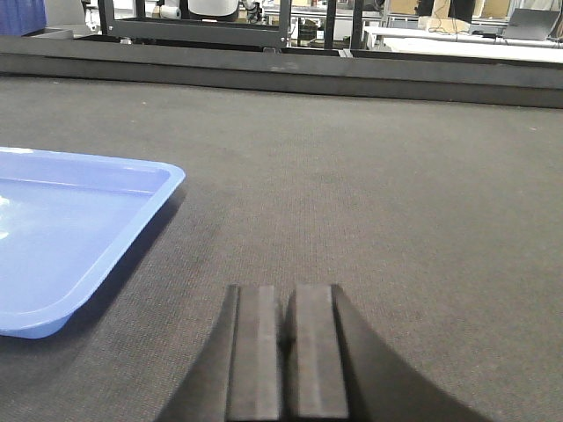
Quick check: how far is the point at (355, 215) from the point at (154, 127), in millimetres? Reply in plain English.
From the point at (355, 215) to the point at (154, 127) it is 383mm.
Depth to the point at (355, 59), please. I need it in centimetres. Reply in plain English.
The camera is separated from the point at (355, 59) by 90.5cm.
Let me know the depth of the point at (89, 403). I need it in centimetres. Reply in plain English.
The point at (89, 403) appears at a camera distance of 24.6cm.
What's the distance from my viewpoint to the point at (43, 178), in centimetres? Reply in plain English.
From where the picture was taken, the point at (43, 178) is about 48.3cm away.
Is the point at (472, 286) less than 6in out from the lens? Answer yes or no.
No.
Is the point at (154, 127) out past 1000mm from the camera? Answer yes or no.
No.
